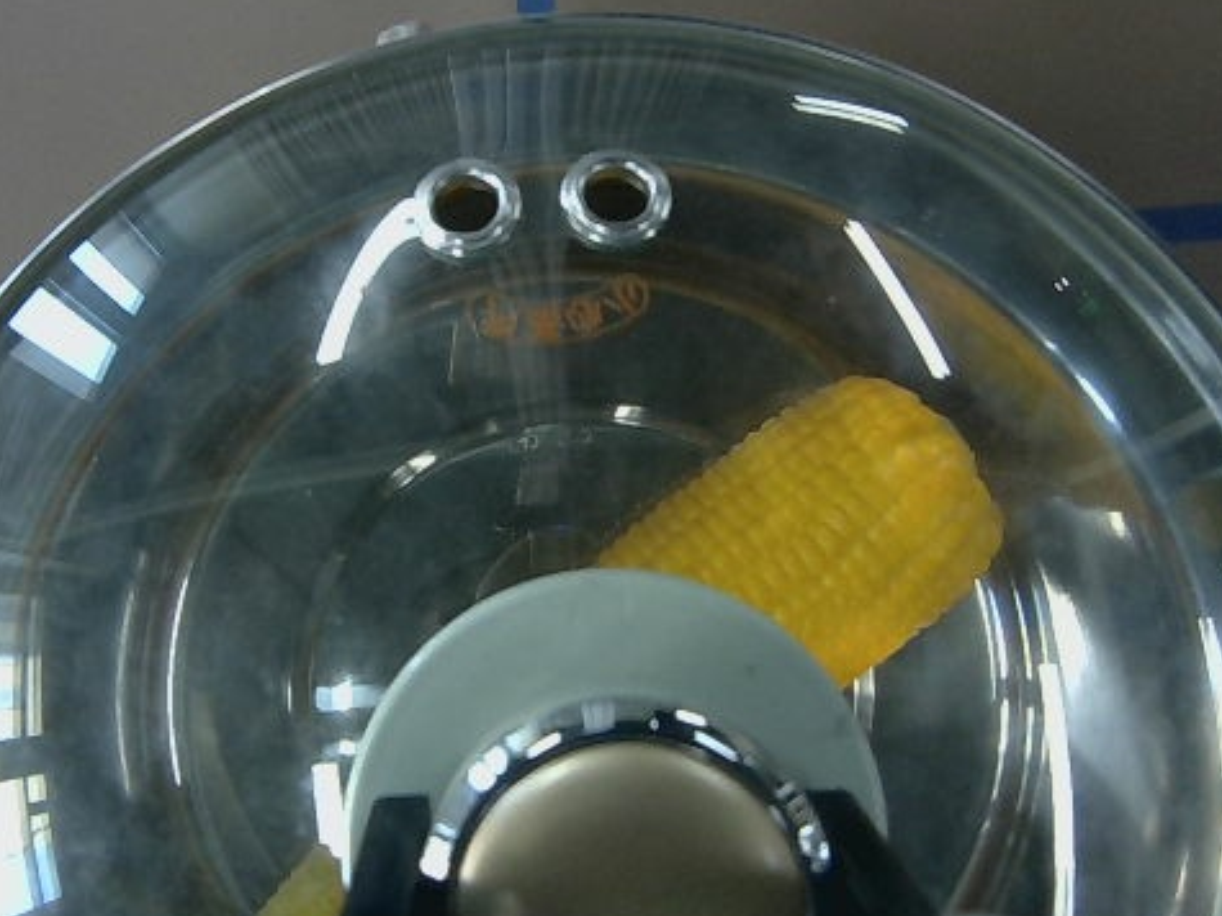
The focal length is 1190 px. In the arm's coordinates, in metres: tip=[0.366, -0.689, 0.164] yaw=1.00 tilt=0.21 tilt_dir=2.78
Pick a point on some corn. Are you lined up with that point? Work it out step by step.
Corn: pixel (845, 521)
Going straight down, the gripper lands at: (613, 858)
Gap right in the picture: about 0.045 m
Gap up in the picture: about 0.046 m
Picture right, in the arm's axes = (cos(yaw), sin(yaw)) = (cos(1.00), sin(1.00)) = (0.540, 0.841)
Picture up, in the arm's axes = (-sin(yaw), cos(yaw)) = (-0.841, 0.540)
Move = gap right * picture right + gap up * picture up = 0.045 * (0.540, 0.841) + 0.046 * (-0.841, 0.540) = (-0.014, 0.063) m
New position = tip + move = (0.366, -0.689) + (-0.014, 0.063) = (0.352, -0.626) m
Length of the move = sqrt((-0.014)^2 + 0.063^2) = 0.065 m
Lined up (within 0.02 m)? 0.065 >= 0.02, so no
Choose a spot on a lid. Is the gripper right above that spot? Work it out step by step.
Lid: pixel (160, 425)
Going straight down, the gripper lands at: (613, 858)
Gap right in the picture: about -0.084 m
Gap up in the picture: about 0.066 m
Picture right, in the arm's axes = (cos(yaw), sin(yaw)) = (cos(1.00), sin(1.00)) = (0.540, 0.841)
Picture up, in the arm's axes = (-sin(yaw), cos(yaw)) = (-0.841, 0.540)
Move = gap right * picture right + gap up * picture up = -0.084 * (0.540, 0.841) + 0.066 * (-0.841, 0.540) = (-0.101, -0.035) m
New position = tip + move = (0.366, -0.689) + (-0.101, -0.035) = (0.265, -0.724) m
Length of the move = sqrt((-0.101)^2 + (-0.035)^2) = 0.107 m
Lined up (within 0.02 m)? 0.107 >= 0.02, so no
